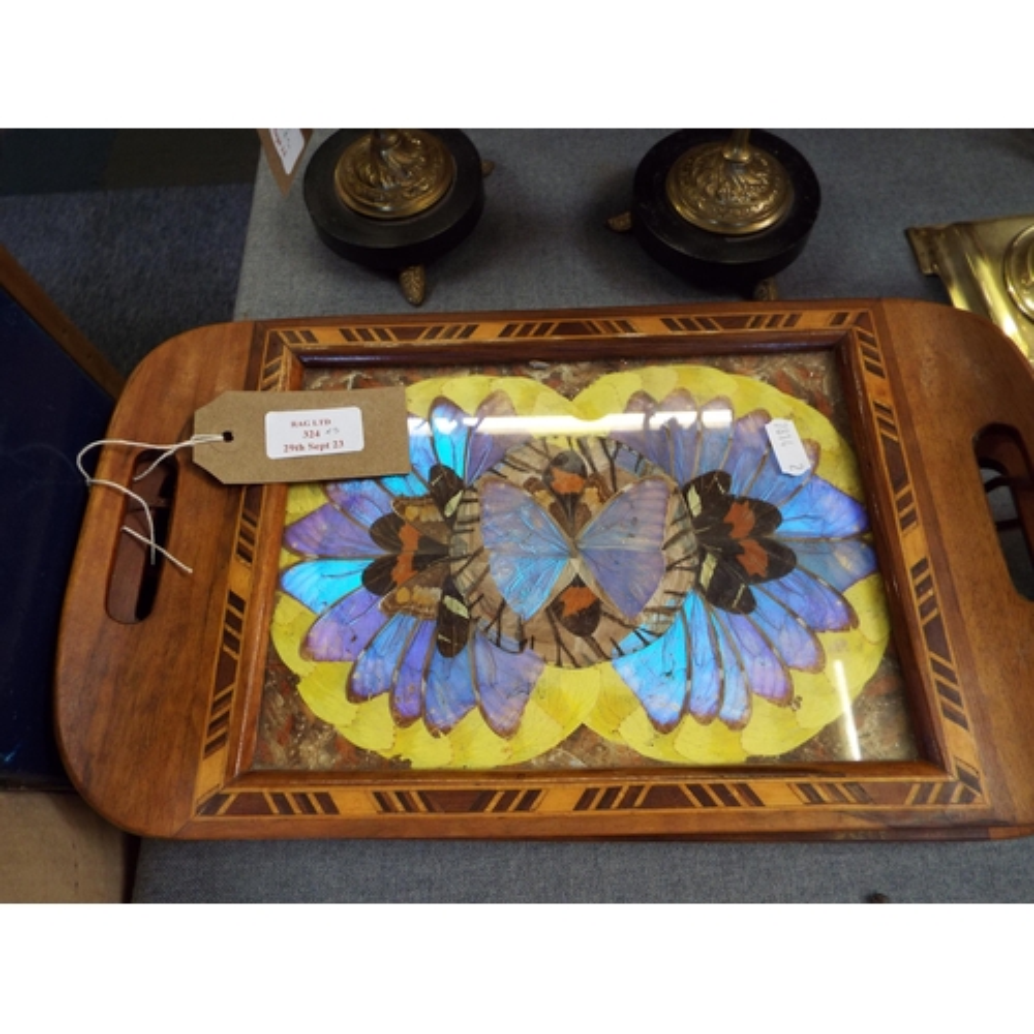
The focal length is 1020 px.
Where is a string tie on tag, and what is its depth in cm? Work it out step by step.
Position in the image: (139, 476)
Edge pixels: (133, 441), (156, 561)
Size in pixels = sqrt((156 - 133)^2 + (561 - 441)^2) = 122 px
Real size ≈ 6.3 cm
Distance = focal length * real size / size in pixels = 1020 * 6.3 / 122 = 52.7 cm
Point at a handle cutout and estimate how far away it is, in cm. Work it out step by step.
Position in the image: (137, 553)
Edge pixels: (125, 623), (160, 453)
Size in pixels = sqrt((160 - 125)^2 + (623 - 453)^2) = 174 px
Real size ≈ 9.1 cm
Distance = focal length * real size / size in pixels = 1020 * 9.1 / 174 = 53.3 cm
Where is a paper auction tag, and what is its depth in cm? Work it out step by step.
Position in the image: (305, 435)
Edge pixels: (195, 445), (408, 433)
Size in pixels = sqrt((408 - 195)^2 + (445 - 433)^2) = 213 px
Real size ≈ 11.5 cm
Distance = focal length * real size / size in pixels = 1020 * 11.5 / 213 = 55.1 cm
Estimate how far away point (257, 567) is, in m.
0.519
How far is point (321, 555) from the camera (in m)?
0.538
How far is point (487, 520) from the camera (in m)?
0.547
